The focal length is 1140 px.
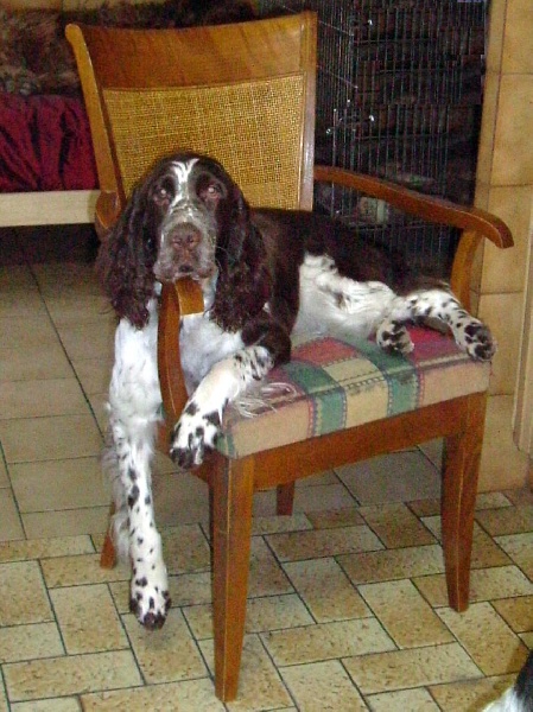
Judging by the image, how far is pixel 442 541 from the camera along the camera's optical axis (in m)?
2.54

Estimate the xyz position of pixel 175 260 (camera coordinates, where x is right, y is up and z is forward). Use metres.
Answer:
(-0.17, 0.18, 2.08)

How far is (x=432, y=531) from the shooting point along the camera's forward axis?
2.77 m

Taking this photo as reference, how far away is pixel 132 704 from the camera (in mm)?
2113

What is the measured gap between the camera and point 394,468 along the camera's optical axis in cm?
311

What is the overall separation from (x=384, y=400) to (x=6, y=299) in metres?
2.61

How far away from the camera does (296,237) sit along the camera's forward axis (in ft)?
8.37

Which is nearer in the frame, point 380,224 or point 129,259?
point 129,259

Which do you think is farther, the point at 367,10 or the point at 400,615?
the point at 367,10

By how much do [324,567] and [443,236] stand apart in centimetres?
221

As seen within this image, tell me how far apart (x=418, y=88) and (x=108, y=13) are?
1687 millimetres

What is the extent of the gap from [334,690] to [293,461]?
1.50ft

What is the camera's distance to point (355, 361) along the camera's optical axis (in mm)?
2197

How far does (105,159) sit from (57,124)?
2.29 meters

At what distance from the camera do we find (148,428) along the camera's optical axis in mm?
2266

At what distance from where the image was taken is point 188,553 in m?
2.64

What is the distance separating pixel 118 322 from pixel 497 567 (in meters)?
1.06

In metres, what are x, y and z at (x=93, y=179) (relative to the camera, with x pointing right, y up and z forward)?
(-0.69, 0.70, 4.54)

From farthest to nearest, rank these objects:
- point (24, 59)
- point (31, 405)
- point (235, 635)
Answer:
point (24, 59), point (31, 405), point (235, 635)

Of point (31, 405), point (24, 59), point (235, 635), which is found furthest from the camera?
point (24, 59)

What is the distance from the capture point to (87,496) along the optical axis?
2.92m

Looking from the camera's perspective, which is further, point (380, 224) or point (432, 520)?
point (380, 224)

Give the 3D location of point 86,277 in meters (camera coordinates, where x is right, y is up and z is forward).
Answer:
(-0.76, 0.33, 4.78)
